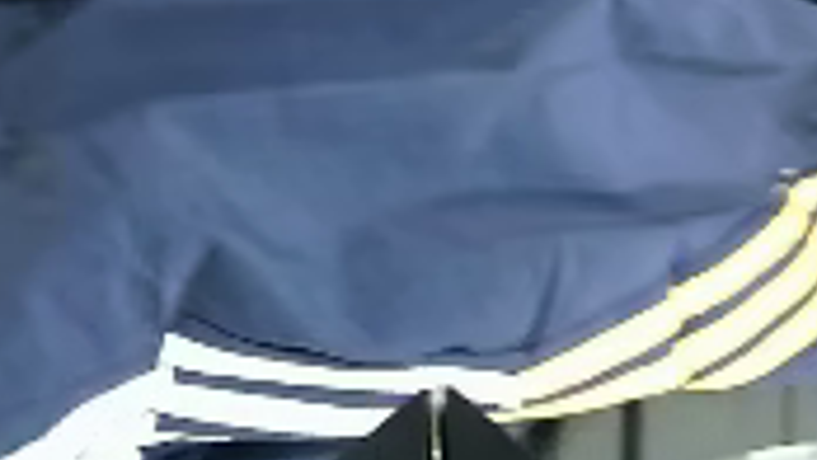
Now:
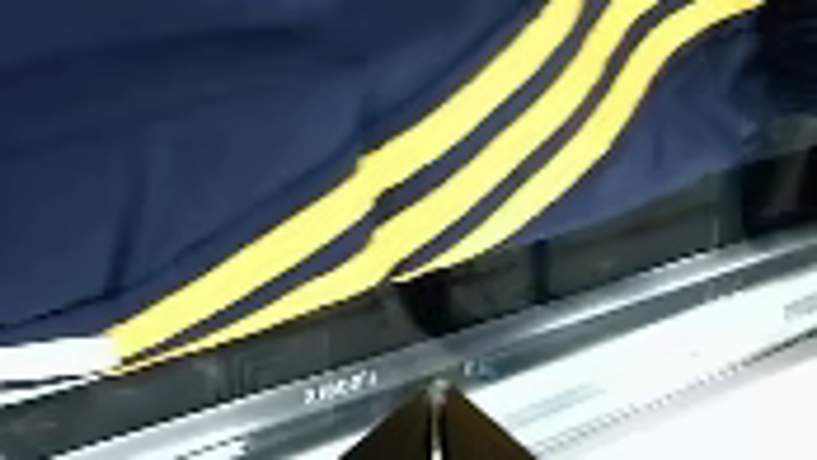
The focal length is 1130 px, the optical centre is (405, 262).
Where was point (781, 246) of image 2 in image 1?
out of view
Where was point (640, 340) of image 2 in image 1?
out of view
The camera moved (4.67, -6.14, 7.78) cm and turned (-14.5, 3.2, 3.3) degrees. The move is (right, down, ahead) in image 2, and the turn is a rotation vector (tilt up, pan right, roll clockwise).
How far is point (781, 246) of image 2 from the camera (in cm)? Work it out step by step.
In image 1: out of view, so can't triangulate
Depth by eye ≈ 51.8 cm
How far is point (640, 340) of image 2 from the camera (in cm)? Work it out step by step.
In image 1: out of view, so can't triangulate
Depth by eye ≈ 46.7 cm
